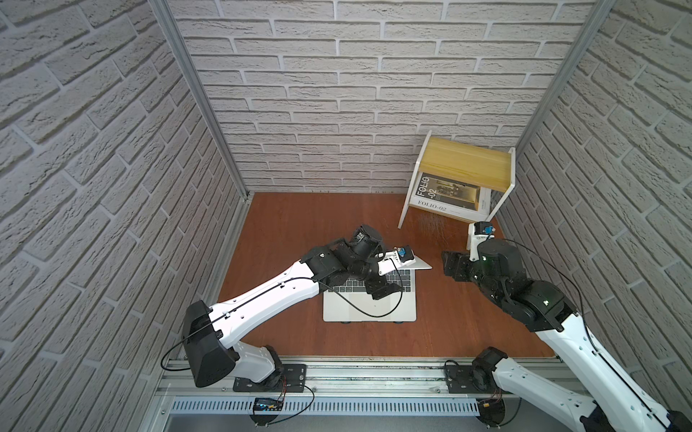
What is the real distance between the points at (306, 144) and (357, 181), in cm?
29.2
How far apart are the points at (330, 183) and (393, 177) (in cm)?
29.4
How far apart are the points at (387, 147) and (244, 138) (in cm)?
57.7
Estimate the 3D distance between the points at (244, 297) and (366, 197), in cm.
84.8
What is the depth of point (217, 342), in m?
0.393
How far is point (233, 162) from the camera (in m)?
1.111
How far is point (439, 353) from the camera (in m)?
0.804
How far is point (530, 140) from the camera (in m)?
0.999
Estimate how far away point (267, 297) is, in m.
0.451
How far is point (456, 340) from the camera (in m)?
0.832
